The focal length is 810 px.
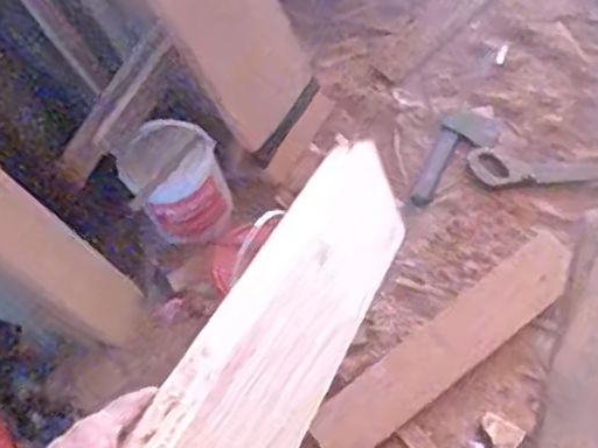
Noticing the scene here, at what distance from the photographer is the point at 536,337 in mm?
1371

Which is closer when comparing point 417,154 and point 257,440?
point 257,440

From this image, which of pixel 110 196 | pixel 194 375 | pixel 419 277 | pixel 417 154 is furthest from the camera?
pixel 417 154

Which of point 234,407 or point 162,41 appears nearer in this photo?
point 234,407

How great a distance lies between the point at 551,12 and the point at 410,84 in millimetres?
364

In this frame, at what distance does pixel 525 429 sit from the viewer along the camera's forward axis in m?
1.334

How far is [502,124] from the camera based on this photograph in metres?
1.647

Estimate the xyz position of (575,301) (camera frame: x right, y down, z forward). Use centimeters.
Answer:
(46.9, 13.2, 135.6)

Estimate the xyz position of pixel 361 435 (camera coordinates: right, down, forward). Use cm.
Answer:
(10.5, 35.8, 135.8)

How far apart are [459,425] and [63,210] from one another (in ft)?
2.620

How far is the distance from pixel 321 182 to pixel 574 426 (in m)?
0.781

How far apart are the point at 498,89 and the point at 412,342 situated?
2.000 feet

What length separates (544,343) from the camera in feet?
4.506

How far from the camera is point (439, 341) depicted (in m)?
1.393

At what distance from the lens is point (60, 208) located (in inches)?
58.16

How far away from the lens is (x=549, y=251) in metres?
1.402

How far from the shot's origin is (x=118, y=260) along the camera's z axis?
1.559 meters

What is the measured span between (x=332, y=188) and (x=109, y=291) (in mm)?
826

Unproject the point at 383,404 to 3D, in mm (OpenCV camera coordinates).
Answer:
(144, 306, 1366)

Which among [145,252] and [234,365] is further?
[145,252]

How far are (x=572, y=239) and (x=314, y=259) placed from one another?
2.830ft

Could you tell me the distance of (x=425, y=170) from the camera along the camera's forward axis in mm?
1653

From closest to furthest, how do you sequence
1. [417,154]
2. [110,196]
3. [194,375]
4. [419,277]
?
[194,375]
[419,277]
[110,196]
[417,154]
